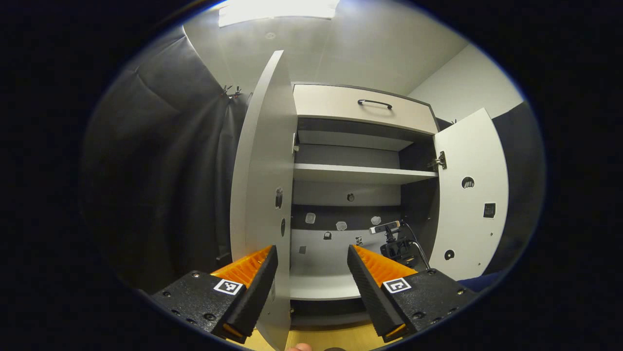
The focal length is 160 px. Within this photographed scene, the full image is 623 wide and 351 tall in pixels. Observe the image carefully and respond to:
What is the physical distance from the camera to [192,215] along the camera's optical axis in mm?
516

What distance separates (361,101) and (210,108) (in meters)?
0.731

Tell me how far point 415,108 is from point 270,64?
50.6cm

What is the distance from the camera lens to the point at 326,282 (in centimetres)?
50.8

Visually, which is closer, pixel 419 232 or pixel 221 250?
pixel 419 232

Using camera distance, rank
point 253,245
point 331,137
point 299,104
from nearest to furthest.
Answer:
point 253,245
point 299,104
point 331,137

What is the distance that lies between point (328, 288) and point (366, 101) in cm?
77.6

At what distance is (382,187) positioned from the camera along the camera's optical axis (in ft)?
2.001

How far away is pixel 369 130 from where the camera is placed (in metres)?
0.450

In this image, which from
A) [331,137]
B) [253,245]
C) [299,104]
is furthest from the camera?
[331,137]

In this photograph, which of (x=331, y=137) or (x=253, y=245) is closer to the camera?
(x=253, y=245)

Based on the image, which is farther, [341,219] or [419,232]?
[341,219]

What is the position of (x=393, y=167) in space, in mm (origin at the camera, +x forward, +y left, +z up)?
(625, -365, 56)

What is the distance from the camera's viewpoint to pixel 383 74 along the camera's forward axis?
1.427 meters

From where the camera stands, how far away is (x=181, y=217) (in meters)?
0.476

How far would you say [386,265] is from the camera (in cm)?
9.1

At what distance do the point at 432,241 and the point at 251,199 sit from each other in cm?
53.5

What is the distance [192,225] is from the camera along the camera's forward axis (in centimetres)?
50.7

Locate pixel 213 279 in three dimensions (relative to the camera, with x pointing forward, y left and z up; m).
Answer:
(0.062, 0.062, -0.071)

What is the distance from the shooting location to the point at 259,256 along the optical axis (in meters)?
0.116

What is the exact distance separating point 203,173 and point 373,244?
843 millimetres

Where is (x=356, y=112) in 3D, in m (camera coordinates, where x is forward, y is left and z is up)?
(0.405, -0.129, 0.217)

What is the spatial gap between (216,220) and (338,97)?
76.7 centimetres
